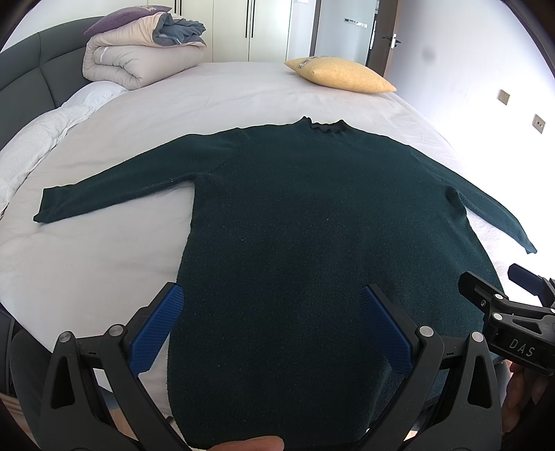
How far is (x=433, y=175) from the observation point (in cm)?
46.6

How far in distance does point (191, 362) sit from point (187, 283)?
0.315 ft

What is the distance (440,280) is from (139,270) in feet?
1.477

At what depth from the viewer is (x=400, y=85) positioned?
1.676 meters

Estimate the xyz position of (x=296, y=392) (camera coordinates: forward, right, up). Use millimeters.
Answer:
(173, 24, -171)

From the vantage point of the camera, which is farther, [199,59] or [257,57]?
[257,57]

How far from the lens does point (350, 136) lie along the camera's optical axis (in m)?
0.531

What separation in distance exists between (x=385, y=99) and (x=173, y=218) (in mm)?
1213

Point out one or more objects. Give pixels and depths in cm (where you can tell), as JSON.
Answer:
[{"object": "yellow pillow", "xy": [340, 74], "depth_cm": 79.2}, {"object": "dark green long-sleeved sweater", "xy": [312, 225], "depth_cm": 31.9}, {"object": "dark headboard", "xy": [31, 79]}]

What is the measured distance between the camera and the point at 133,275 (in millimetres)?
239

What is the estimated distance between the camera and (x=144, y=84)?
0.794 meters

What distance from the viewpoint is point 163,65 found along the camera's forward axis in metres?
0.814

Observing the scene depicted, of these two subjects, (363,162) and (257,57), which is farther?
(257,57)

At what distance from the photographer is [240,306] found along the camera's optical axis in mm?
232

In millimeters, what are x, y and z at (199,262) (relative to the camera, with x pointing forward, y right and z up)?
(261, -93, -46)

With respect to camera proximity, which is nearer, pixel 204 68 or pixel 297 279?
pixel 297 279

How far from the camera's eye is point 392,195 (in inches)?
15.16

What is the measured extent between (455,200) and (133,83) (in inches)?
56.11
